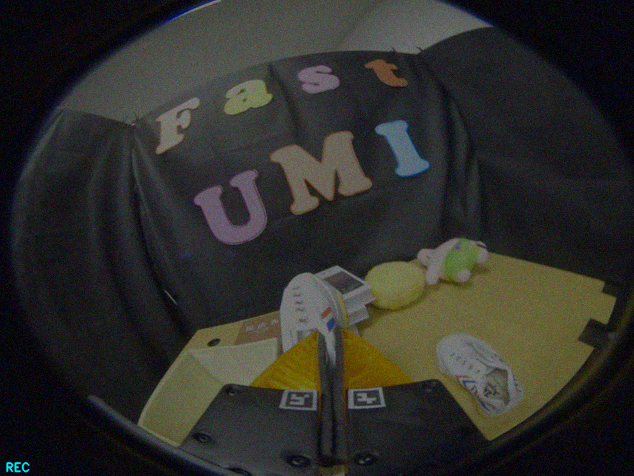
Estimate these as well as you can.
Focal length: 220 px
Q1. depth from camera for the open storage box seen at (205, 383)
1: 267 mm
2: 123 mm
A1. 1: 267 mm

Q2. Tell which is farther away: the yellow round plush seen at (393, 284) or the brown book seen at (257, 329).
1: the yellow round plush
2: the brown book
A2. 2: the brown book

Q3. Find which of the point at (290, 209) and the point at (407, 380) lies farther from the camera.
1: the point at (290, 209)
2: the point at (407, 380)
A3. 1: the point at (290, 209)

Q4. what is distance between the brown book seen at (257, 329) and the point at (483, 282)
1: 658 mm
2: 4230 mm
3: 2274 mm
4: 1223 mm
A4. 1: 658 mm

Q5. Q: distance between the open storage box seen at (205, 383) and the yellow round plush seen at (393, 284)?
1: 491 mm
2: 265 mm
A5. 1: 491 mm

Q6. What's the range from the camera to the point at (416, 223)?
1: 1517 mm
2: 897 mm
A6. 2: 897 mm

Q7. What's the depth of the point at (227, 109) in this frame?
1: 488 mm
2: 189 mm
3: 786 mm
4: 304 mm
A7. 3: 786 mm

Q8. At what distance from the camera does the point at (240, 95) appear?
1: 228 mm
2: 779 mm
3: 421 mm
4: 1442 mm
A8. 2: 779 mm

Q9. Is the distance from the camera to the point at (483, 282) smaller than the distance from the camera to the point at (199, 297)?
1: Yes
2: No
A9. 1: Yes

